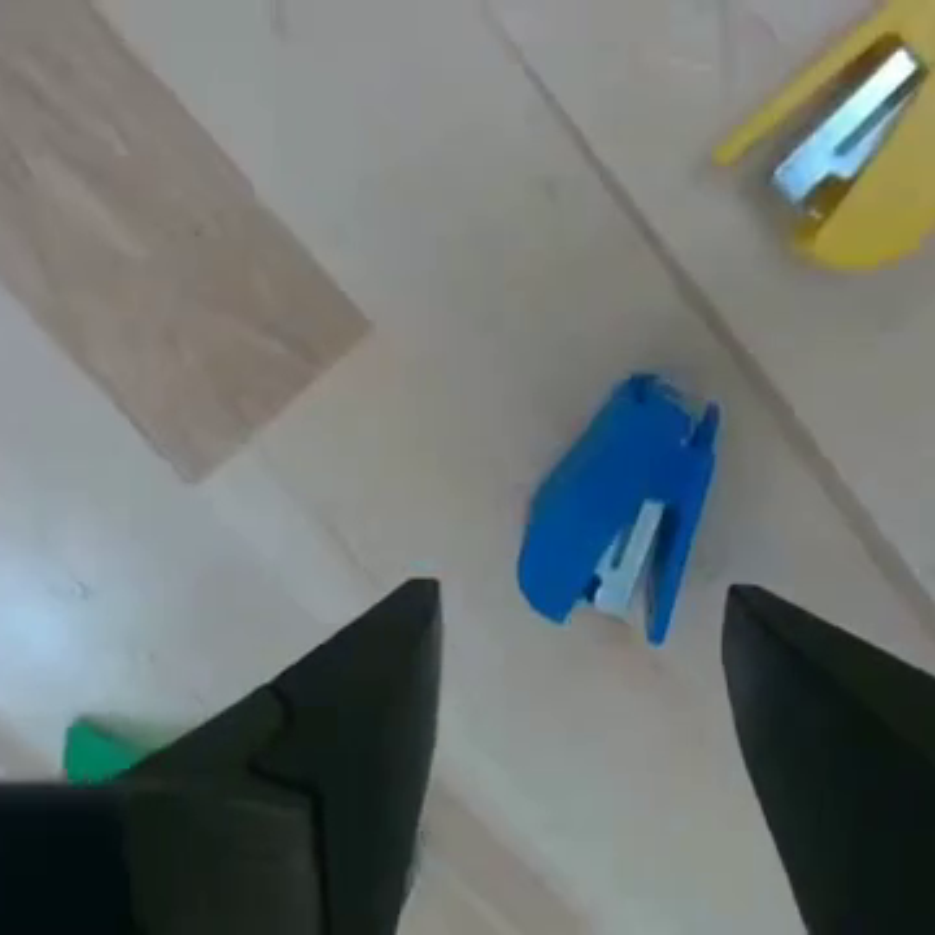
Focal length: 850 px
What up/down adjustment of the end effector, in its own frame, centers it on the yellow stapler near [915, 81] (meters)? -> up 0.065
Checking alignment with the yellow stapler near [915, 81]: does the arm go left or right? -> right
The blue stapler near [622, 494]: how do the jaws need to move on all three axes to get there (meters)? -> right 0.007, then up 0.008, then forward 0.023
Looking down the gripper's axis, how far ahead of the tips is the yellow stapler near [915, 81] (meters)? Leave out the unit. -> 0.017
